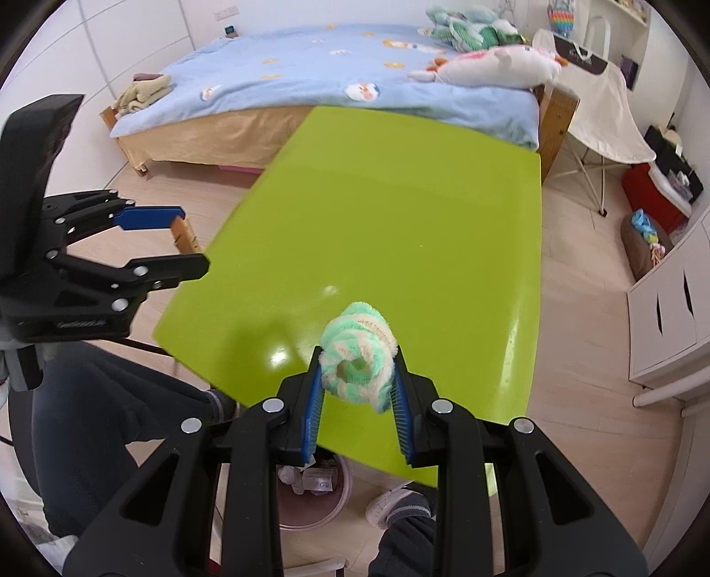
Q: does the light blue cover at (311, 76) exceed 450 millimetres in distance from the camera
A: yes
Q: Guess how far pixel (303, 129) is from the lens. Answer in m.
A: 0.487 metres
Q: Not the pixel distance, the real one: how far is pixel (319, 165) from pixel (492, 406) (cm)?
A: 42.1 centimetres
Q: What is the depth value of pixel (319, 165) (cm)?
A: 41.8 centimetres
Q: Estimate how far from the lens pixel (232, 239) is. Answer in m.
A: 0.358 metres
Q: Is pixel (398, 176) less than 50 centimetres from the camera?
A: yes
